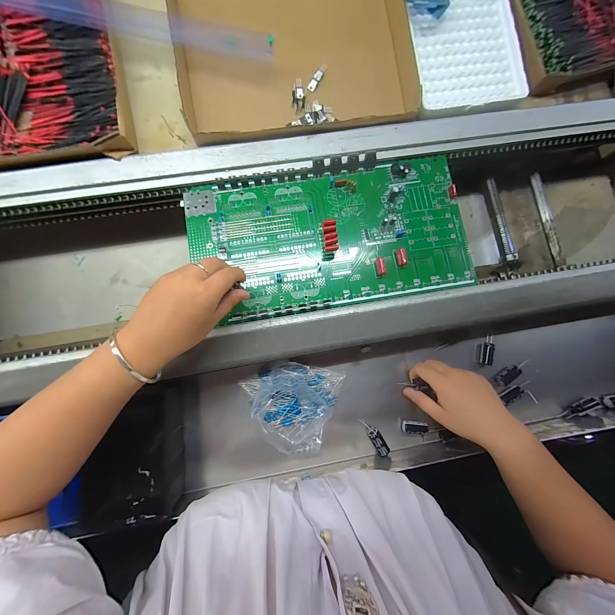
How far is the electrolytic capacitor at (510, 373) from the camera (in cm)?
36.9
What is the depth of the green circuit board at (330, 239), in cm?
33.7
